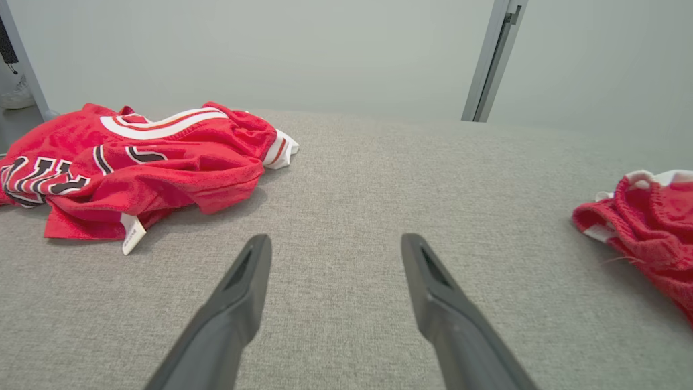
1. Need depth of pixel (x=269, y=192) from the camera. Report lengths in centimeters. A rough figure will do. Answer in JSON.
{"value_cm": 26}
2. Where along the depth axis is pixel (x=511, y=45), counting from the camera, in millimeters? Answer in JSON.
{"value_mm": 599}
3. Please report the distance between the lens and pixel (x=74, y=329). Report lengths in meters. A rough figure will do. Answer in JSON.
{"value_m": 0.17}
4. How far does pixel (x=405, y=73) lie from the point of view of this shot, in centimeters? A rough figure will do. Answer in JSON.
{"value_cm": 62}
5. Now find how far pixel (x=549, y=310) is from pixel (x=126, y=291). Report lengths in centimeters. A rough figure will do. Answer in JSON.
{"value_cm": 25}
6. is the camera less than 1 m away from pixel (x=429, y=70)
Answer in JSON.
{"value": true}
